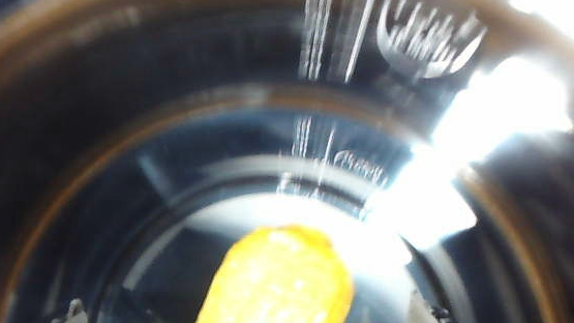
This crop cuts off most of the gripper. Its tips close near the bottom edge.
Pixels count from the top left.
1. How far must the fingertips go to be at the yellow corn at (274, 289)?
0.011 m
